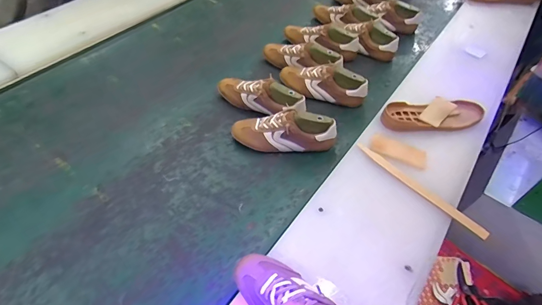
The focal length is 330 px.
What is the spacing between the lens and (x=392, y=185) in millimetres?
702

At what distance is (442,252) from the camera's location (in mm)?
926

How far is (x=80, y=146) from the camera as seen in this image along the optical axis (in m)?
0.793

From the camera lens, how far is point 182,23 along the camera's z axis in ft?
3.949

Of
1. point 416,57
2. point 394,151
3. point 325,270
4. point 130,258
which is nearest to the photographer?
point 325,270

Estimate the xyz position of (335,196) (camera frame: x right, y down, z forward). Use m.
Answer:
(0.132, 0.090, 0.673)

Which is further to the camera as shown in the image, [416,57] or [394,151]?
[416,57]

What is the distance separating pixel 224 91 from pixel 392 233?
56.6 cm

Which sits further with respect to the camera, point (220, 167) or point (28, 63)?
point (28, 63)

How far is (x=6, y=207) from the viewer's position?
67.8cm

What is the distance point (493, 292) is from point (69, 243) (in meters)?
0.983

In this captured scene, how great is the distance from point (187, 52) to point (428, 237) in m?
0.928

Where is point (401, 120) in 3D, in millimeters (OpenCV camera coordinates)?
(324, -79, 823)

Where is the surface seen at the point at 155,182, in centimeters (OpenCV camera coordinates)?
(-25.8, 6.8, 73.8)

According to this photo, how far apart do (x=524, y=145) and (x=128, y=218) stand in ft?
3.453

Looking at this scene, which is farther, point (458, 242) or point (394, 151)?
point (458, 242)

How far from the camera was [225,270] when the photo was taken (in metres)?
0.609

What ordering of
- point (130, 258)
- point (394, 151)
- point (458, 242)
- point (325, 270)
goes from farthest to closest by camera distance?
point (458, 242)
point (394, 151)
point (130, 258)
point (325, 270)

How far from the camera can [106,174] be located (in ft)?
2.481

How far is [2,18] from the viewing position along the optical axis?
1.765m

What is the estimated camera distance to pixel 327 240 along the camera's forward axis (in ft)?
1.999

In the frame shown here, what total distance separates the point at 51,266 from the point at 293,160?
0.538 meters

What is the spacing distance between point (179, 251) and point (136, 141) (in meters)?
0.321
